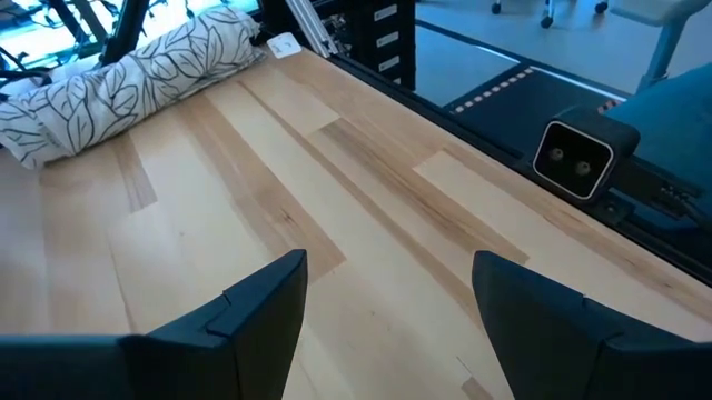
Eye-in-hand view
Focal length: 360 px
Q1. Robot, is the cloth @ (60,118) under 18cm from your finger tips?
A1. no

